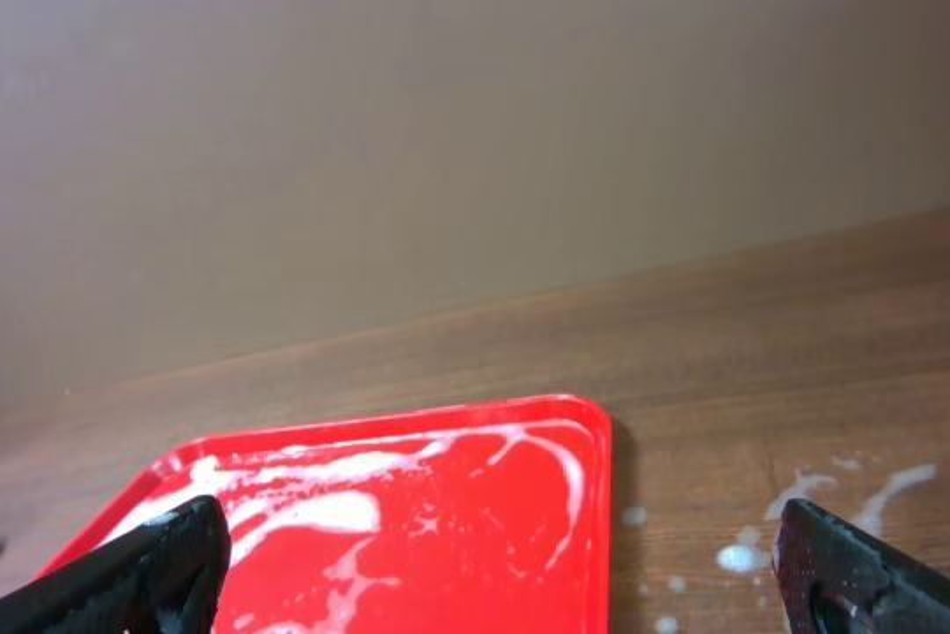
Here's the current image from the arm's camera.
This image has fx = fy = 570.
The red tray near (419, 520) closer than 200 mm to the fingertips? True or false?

False

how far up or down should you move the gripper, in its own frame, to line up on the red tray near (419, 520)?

Down 202 mm

